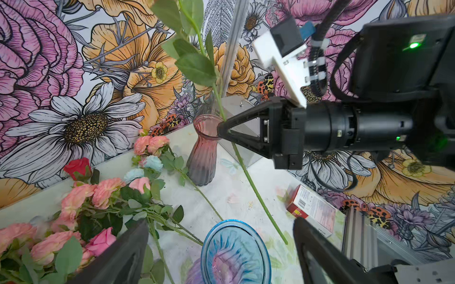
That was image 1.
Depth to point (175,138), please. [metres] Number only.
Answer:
0.686
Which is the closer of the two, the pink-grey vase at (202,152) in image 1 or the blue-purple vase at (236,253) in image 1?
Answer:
blue-purple vase
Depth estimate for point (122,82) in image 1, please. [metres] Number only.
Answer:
0.451
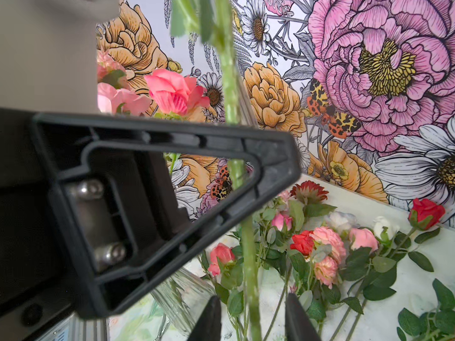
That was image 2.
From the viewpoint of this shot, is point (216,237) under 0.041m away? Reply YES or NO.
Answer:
NO
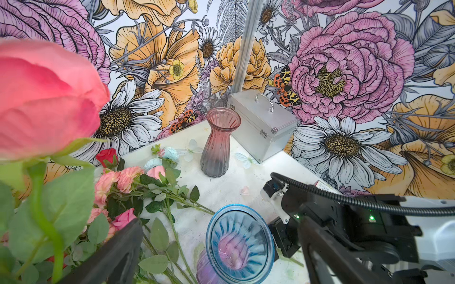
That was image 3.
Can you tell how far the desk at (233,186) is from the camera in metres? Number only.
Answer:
0.551
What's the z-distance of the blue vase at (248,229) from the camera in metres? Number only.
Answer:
0.270
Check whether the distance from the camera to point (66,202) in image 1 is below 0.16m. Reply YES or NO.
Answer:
NO
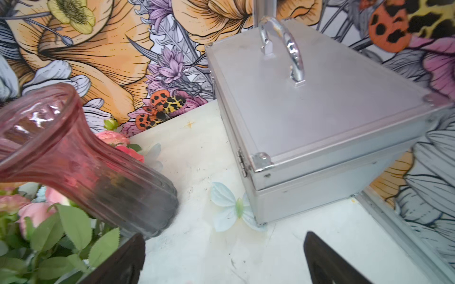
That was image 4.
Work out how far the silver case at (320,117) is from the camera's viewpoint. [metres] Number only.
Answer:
0.140
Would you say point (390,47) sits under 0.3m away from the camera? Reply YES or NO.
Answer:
YES
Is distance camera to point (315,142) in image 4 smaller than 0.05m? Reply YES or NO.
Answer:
NO
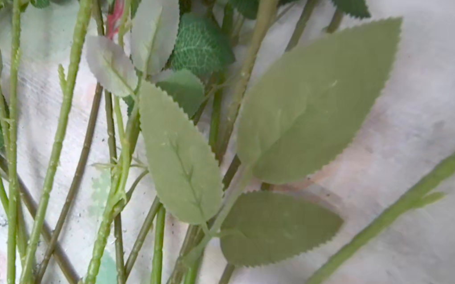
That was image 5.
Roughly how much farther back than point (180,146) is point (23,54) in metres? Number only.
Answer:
0.110
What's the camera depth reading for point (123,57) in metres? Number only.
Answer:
0.142
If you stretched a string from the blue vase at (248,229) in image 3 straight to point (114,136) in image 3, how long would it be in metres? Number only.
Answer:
0.497
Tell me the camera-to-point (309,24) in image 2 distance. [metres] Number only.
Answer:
0.447
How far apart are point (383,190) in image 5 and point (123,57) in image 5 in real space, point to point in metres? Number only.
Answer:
0.135
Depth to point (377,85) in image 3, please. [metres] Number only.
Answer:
0.481
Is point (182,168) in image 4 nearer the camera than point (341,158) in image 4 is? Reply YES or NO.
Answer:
NO
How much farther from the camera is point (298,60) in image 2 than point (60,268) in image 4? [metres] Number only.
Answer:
0.262
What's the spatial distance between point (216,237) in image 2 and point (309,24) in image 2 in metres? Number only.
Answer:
0.515
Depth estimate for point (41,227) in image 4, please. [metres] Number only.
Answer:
0.261
